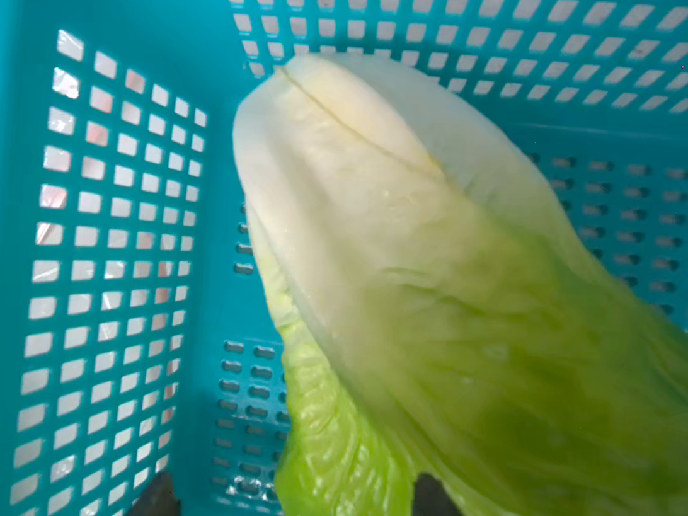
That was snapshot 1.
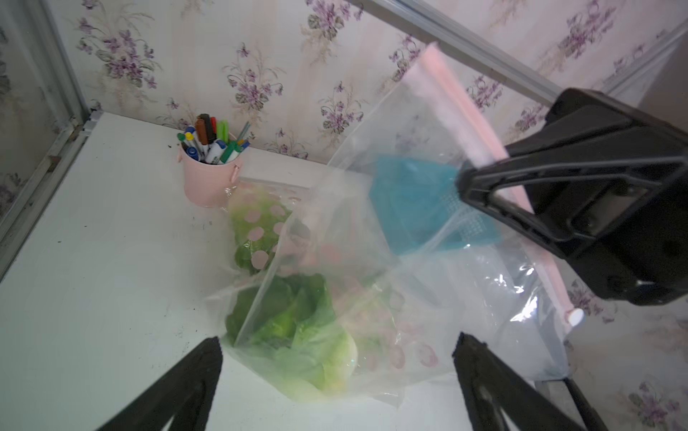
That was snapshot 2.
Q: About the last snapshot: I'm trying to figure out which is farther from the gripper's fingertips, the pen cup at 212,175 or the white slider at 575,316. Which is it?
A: pen cup
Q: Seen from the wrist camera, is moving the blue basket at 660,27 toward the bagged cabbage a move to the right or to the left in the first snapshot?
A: left
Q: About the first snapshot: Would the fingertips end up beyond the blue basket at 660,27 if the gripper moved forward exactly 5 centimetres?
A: Nope
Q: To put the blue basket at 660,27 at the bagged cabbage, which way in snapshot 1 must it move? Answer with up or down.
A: down
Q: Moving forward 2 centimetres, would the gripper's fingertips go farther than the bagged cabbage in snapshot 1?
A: Nope
